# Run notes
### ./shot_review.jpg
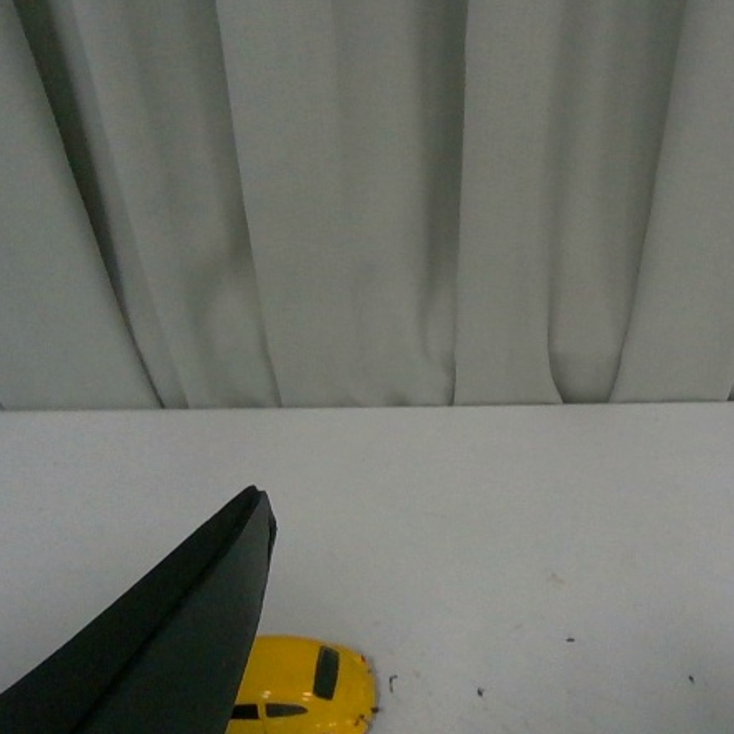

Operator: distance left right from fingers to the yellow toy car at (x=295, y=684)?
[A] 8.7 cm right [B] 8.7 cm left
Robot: B
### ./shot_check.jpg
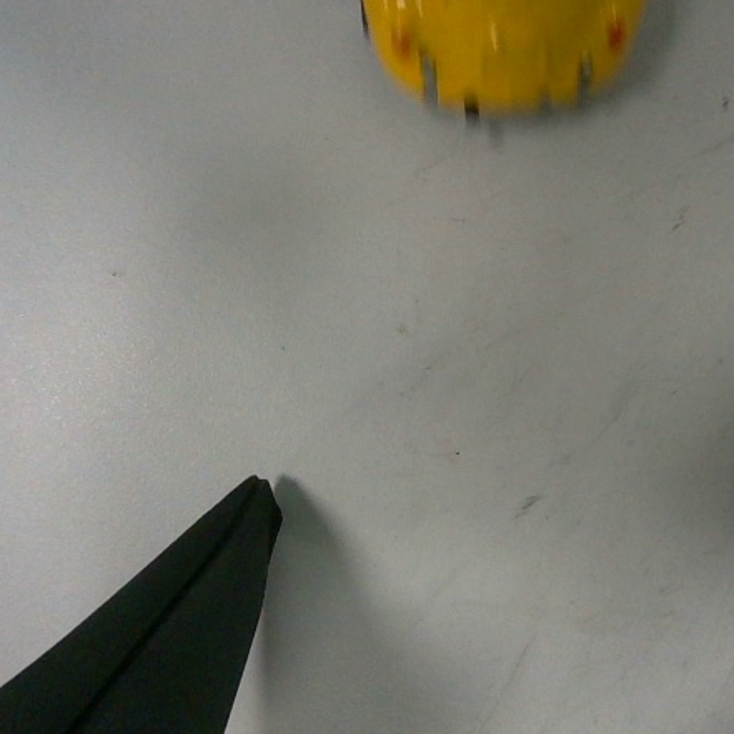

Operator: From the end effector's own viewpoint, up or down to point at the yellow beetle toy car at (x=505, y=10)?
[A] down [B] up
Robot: B
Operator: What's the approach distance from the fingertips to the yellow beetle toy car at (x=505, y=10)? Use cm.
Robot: 2.6 cm
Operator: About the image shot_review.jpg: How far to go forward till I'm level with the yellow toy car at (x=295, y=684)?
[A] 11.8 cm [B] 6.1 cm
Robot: A
